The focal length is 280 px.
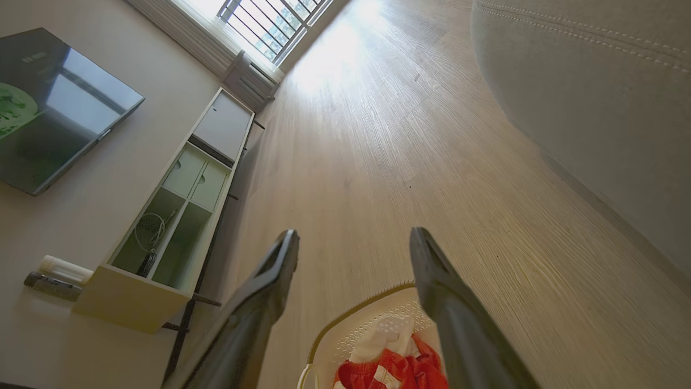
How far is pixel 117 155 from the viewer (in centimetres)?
182.3

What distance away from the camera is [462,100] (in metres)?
0.819

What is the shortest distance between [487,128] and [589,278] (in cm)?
41.0

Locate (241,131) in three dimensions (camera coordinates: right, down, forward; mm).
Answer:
(-841, -510, 2264)

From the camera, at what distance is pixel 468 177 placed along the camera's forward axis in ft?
2.163

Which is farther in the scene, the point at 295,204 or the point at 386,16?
the point at 386,16

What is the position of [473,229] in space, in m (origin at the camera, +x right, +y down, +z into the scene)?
(0.268, 0.075, 0.582)

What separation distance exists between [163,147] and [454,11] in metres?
2.126

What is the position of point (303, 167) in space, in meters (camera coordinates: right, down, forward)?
(-0.217, -0.140, 1.458)

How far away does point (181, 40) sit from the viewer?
3053 millimetres

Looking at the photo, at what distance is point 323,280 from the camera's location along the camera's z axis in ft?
2.829

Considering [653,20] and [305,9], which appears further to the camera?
[305,9]

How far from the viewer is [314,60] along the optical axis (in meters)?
2.667

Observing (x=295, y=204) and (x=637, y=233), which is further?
(x=295, y=204)

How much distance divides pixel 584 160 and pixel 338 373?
0.511 meters

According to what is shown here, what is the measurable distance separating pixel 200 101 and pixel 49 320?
2211 millimetres

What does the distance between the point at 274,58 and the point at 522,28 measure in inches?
147.70

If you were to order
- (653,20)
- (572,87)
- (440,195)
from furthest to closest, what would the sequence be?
(440,195), (572,87), (653,20)

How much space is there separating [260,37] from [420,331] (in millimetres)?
3792

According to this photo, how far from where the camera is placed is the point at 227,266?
1.534 m

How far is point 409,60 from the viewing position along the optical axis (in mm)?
1204

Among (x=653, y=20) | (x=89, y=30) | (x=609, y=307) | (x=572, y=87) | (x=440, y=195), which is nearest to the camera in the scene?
(x=653, y=20)

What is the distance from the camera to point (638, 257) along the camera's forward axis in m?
0.369
